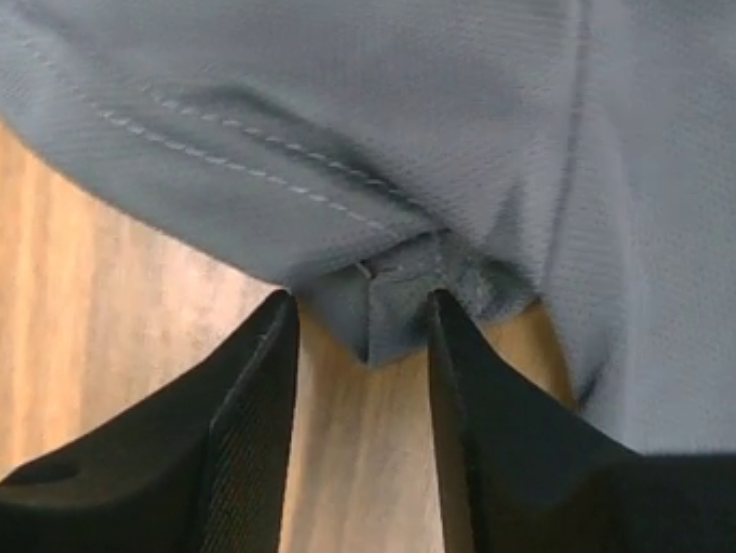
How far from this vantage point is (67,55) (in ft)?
0.477

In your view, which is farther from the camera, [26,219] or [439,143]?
[26,219]

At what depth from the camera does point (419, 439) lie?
0.162m

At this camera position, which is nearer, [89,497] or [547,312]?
[89,497]

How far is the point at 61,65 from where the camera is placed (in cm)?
14.5

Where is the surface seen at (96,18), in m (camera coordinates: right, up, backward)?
(-0.048, 0.045, -0.147)

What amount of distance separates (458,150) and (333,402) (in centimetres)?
5.5

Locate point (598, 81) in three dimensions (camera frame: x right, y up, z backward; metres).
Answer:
(0.038, 0.032, -0.137)

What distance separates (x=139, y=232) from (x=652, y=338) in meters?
0.095

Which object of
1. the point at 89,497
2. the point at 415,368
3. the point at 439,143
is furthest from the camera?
the point at 415,368

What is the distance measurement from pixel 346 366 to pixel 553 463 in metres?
0.086

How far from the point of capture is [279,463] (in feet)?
0.400

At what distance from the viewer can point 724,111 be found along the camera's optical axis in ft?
0.452

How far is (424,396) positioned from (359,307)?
0.022 m

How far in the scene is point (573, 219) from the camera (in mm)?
141

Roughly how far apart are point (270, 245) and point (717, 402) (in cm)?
8.4

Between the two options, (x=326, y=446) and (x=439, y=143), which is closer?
(x=439, y=143)

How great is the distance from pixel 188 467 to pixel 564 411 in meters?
0.040

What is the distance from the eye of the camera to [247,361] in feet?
0.364

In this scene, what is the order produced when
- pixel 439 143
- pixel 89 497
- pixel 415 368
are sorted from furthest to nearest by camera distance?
pixel 415 368 → pixel 439 143 → pixel 89 497

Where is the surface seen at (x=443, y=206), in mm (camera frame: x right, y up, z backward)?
(12, 11, -137)

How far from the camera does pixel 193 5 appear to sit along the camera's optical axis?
0.473 feet

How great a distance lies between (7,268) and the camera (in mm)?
164
